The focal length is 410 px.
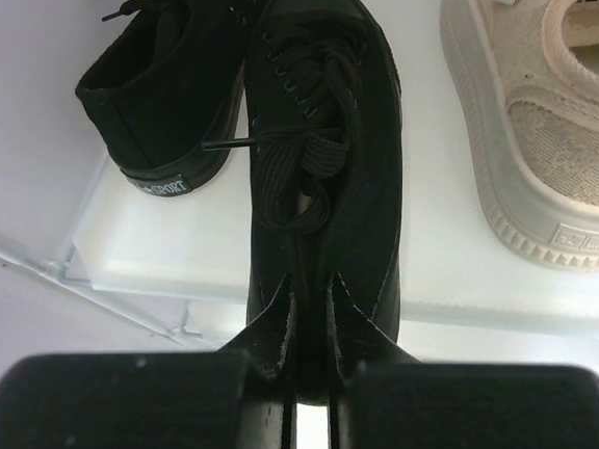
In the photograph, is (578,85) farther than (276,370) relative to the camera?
Yes

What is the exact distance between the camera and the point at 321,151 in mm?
150

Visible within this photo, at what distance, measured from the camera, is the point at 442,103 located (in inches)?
9.19

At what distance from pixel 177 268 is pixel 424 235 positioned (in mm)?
126

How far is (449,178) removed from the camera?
0.21 m

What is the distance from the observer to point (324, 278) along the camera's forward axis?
0.14m

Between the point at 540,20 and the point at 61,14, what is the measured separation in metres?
0.22

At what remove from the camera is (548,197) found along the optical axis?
0.16 meters

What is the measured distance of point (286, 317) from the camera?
0.330 ft

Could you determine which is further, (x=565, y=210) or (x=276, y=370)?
(x=565, y=210)

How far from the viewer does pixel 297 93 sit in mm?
166

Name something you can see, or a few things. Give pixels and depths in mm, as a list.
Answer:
- black shoe (368, 167): 152 mm
- beige shoe (561, 147): 149 mm

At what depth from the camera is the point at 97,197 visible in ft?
0.80

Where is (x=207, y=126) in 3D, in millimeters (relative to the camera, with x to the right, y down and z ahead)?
(-48, -51, 216)

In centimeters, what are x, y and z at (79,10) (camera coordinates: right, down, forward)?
(-11.5, -11.2, 21.9)

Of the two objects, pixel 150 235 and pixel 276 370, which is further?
pixel 150 235

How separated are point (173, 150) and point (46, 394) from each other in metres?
0.19

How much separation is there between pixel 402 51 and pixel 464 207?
117mm
